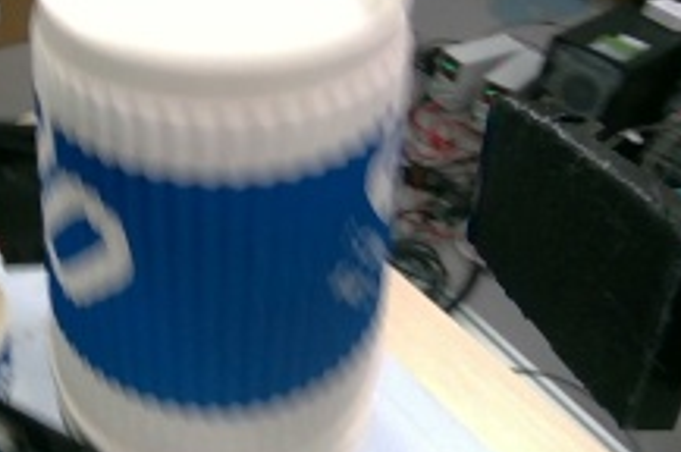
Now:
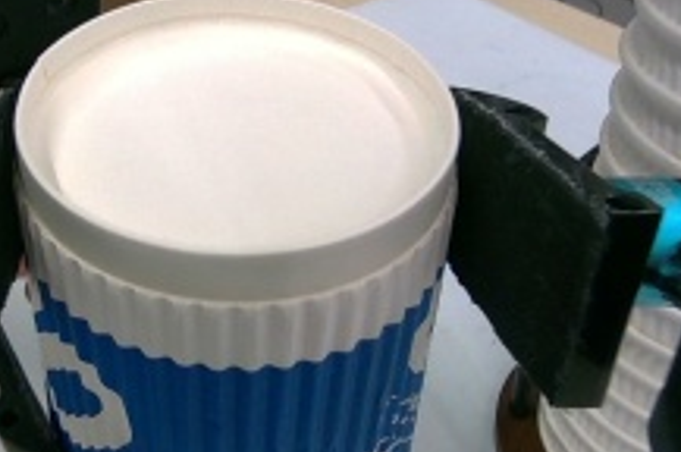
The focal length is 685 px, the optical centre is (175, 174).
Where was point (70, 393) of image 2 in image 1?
on the gripper
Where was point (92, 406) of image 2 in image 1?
on the gripper
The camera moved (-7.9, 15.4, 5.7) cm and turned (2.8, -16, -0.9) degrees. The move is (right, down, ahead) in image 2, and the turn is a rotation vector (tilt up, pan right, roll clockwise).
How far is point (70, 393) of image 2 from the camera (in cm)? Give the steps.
Match in image 1: it moves with the camera, so can't triangulate
Depth ≈ 9.8 cm
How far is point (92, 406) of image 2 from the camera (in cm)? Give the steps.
Match in image 1: it moves with the camera, so can't triangulate
Depth ≈ 9.4 cm
